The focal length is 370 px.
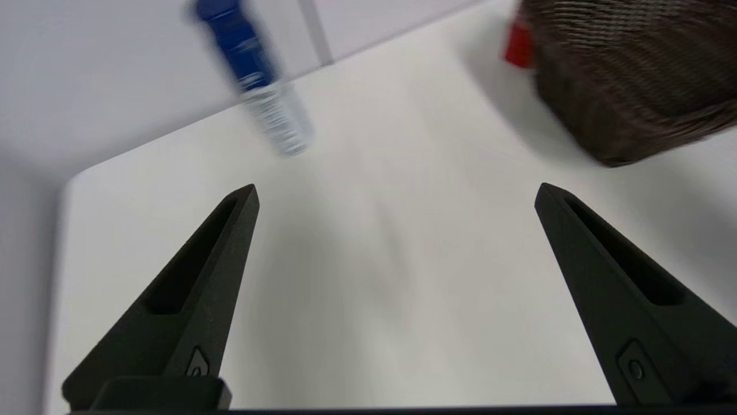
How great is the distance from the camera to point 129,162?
0.478 metres

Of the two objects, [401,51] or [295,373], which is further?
[401,51]

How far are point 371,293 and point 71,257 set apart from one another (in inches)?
13.76

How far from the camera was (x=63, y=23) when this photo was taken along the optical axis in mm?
365

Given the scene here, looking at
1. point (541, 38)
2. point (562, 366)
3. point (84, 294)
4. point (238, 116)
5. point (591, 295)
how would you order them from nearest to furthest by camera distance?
point (591, 295), point (562, 366), point (541, 38), point (84, 294), point (238, 116)

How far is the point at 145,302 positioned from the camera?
7.7cm

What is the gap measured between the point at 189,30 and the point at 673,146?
1.608ft

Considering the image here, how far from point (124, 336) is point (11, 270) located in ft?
1.352

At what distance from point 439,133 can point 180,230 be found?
0.998 feet

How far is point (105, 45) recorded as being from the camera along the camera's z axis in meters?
0.393

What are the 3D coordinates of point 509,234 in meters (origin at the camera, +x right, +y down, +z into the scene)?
(0.124, 0.020, 0.338)

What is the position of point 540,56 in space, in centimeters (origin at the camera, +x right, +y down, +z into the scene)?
(16.2, -15.2, 35.9)

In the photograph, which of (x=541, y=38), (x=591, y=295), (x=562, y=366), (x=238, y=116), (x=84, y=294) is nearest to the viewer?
(x=591, y=295)

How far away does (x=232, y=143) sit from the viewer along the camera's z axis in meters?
0.461

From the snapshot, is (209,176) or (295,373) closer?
(295,373)

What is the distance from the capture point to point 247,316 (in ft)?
1.125

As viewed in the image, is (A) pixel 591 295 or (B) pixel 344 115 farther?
(B) pixel 344 115

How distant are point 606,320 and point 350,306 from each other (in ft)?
0.860

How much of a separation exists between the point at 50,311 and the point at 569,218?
478mm

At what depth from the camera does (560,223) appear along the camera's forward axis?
4.25 inches

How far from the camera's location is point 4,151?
41.4 centimetres

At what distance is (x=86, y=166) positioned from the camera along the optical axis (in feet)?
1.595

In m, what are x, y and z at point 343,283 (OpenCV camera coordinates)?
(-0.028, 0.065, 0.343)
